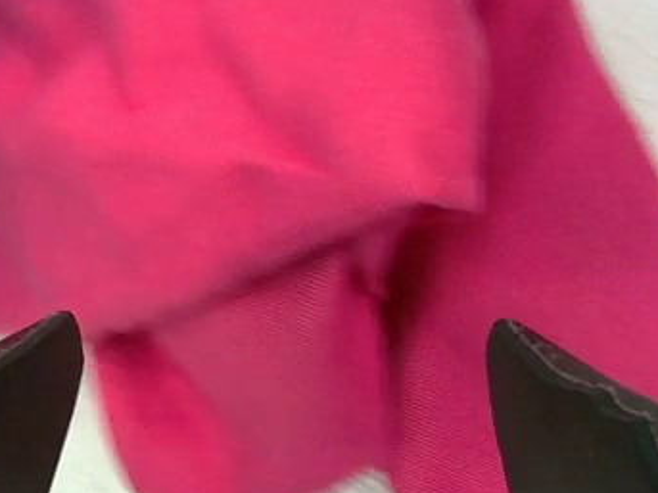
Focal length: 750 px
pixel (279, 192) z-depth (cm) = 19.7
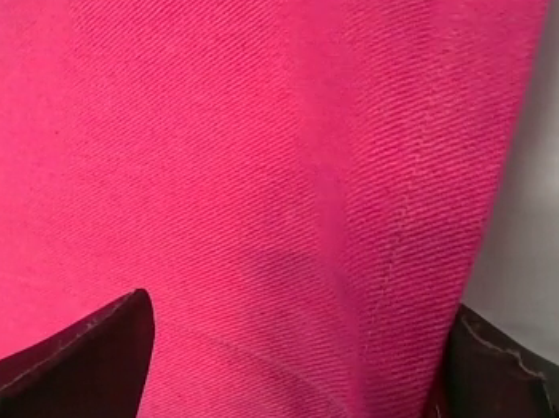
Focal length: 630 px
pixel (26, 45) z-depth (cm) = 22.1
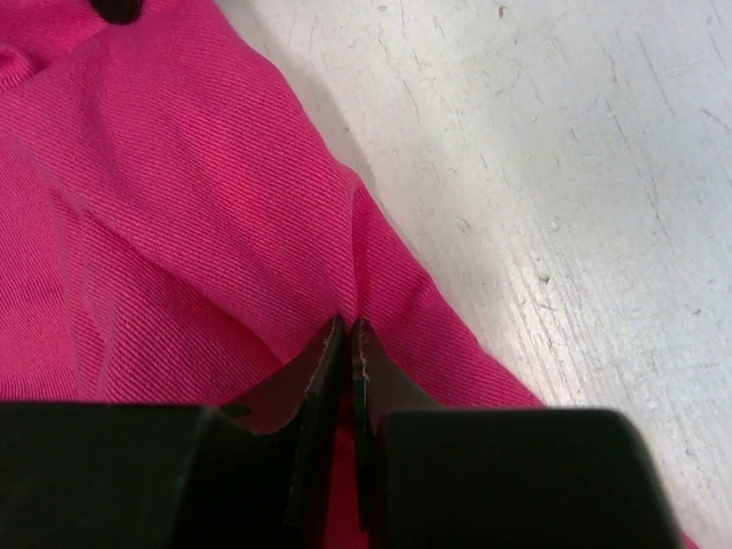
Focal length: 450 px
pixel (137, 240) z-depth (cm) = 13.8
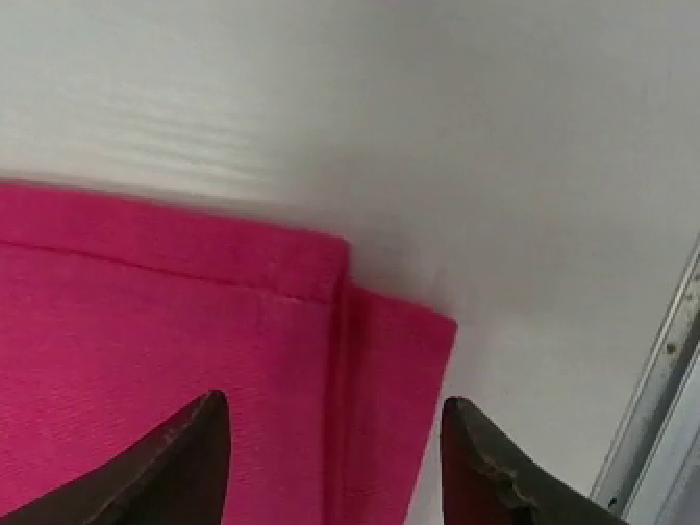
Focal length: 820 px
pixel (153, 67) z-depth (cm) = 17.0
